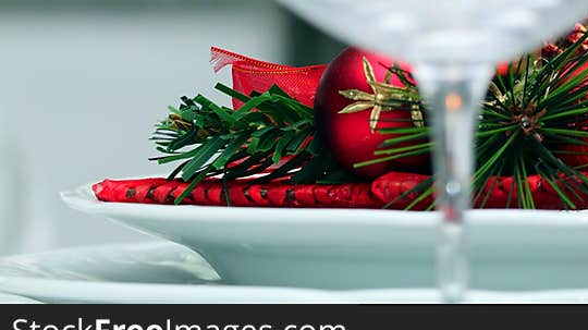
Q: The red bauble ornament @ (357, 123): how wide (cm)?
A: 3.4 cm
